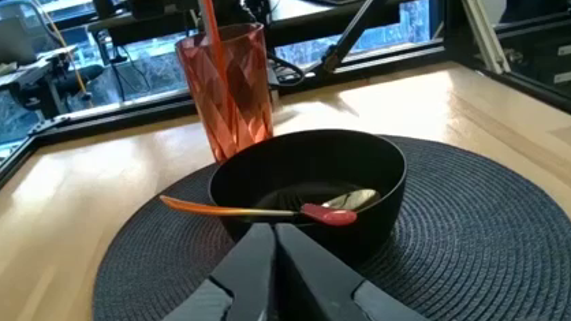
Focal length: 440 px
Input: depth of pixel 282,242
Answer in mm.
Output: It's about 92 mm away.
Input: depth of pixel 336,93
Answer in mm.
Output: It's about 712 mm away.
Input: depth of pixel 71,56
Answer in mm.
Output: It's about 2487 mm away.
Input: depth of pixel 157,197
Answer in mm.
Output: It's about 480 mm away.
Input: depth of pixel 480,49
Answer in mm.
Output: It's about 726 mm away.
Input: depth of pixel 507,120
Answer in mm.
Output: It's about 531 mm away.
